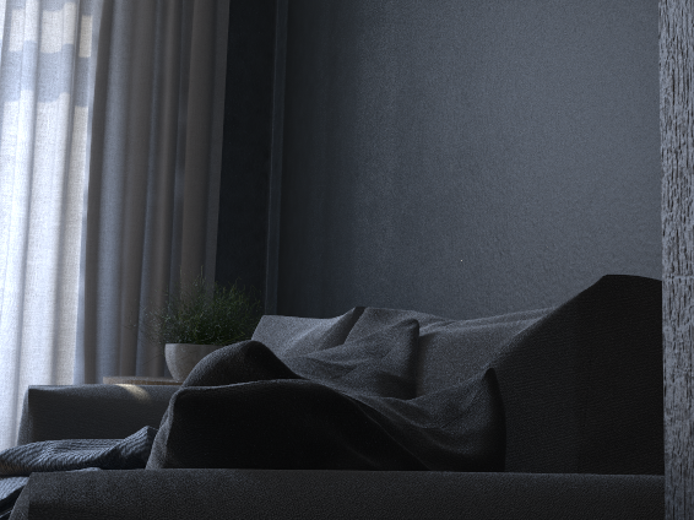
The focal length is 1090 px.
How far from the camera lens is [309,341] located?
220 cm

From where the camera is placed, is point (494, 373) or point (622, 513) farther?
point (494, 373)

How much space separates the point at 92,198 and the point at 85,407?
1.34 metres

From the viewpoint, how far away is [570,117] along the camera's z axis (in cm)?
191

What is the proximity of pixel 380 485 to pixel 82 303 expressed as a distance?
3193 mm

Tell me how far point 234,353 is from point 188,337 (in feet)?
6.88

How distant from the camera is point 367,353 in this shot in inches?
60.6

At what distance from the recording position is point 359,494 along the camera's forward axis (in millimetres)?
884

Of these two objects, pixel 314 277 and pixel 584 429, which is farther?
pixel 314 277

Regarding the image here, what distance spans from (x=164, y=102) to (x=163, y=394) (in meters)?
1.52

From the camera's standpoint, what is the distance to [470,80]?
2.37 m

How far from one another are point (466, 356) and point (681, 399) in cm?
58

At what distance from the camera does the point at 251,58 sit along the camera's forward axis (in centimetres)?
437

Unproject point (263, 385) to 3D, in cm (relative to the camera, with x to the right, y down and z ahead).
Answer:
(-8, 12, 103)

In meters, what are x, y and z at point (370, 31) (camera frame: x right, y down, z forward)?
(0.07, -0.66, 3.11)

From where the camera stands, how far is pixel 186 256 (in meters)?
4.02

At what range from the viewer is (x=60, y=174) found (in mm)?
3957

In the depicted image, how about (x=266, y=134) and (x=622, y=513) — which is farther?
(x=266, y=134)

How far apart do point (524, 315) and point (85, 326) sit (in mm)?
2731

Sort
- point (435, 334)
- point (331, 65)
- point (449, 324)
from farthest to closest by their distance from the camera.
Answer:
point (331, 65) → point (449, 324) → point (435, 334)

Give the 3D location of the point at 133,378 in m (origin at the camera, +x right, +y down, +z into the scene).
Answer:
(-0.65, 0.36, 3.29)

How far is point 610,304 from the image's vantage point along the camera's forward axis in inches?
48.1

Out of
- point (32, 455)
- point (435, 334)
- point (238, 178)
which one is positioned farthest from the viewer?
point (238, 178)
